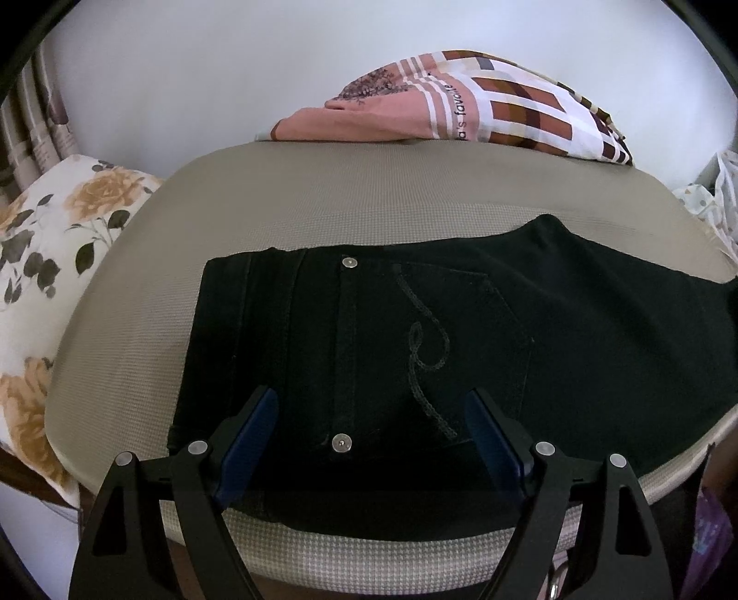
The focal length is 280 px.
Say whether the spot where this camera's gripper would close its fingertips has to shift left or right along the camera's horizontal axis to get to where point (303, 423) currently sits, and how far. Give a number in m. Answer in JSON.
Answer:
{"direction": "left", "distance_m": 0.033}

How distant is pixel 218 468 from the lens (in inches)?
2.50

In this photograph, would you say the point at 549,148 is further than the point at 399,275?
Yes

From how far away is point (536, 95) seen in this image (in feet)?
1.035

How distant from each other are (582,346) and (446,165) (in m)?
0.291

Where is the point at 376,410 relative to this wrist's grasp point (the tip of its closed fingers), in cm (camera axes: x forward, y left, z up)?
(1.0, -0.4, -1.6)

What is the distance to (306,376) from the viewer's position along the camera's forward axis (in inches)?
5.80

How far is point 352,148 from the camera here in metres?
0.392

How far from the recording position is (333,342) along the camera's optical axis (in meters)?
0.159

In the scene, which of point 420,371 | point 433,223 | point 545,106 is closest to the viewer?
point 420,371

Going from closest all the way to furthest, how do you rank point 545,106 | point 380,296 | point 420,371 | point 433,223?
point 420,371 → point 380,296 → point 433,223 → point 545,106

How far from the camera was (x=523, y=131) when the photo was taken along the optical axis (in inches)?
13.27

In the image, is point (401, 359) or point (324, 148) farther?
point (324, 148)

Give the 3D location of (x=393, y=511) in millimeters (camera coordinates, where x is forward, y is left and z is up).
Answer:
(112, -12, -96)

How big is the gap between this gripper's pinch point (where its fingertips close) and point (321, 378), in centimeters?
3.1

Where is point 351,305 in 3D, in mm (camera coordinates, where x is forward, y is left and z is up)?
(172, 10, 4)

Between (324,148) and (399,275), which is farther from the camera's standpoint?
(324,148)

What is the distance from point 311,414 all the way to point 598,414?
0.596ft

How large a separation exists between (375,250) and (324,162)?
24.5 centimetres

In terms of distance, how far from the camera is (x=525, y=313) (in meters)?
0.177

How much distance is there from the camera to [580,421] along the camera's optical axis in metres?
0.132

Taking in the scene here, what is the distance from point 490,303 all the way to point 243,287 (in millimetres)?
166

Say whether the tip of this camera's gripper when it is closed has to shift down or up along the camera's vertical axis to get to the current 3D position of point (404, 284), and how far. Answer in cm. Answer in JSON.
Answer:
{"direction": "up", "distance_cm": 5.3}

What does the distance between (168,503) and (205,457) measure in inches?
5.59

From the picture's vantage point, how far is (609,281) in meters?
0.193

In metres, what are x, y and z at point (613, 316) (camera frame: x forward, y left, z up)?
(0.172, -0.205, -0.004)

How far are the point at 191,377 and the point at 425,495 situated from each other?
0.472 feet
